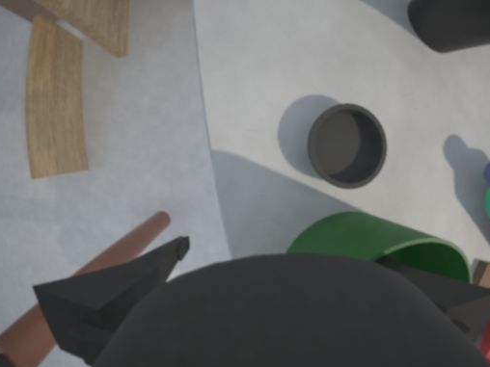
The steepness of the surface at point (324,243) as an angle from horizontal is 85 deg.
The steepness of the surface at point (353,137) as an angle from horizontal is 0 deg.
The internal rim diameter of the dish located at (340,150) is 5 cm.
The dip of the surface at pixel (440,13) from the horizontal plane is 82 deg.
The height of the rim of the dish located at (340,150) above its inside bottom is 1 cm.
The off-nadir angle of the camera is 7 deg.
